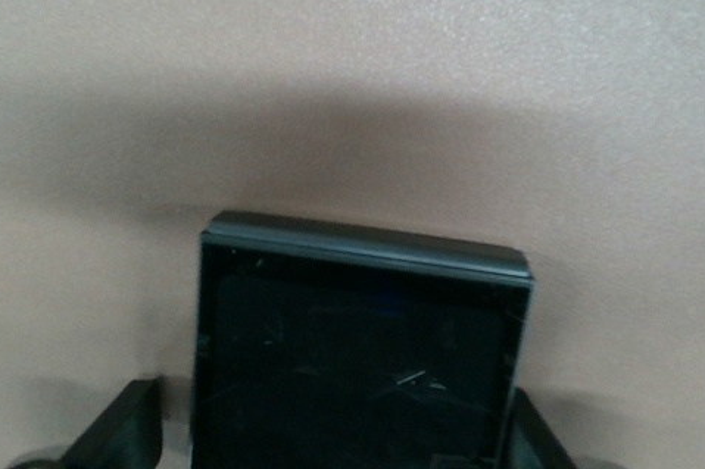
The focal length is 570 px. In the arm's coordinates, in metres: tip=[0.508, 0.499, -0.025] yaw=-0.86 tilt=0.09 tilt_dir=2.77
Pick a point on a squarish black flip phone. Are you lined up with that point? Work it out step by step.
Squarish black flip phone: at (353, 381)
Where the gripper would land: (332, 396)
Error right in the picture ≈ 0.010 m
Error up in the picture ≈ 0.022 m
Picture right, in the arm's axes = (cos(yaw), sin(yaw)) = (cos(-0.86), sin(-0.86)) = (0.652, -0.758)
Picture up, in the arm's axes = (-sin(yaw), cos(yaw)) = (0.758, 0.652)
Move = error right × picture right + error up × picture up = 0.010 × (0.652, -0.758) + 0.022 × (0.758, 0.652) = (0.023, 0.007) m
Goal = tip + move = (0.508, 0.499) + (0.023, 0.007) = (0.531, 0.506) m
Length of the move = √(0.023² + 0.007²) = 0.024 m
Lined up (within 0.02 m)? 0.024 ≥ 0.02, so no
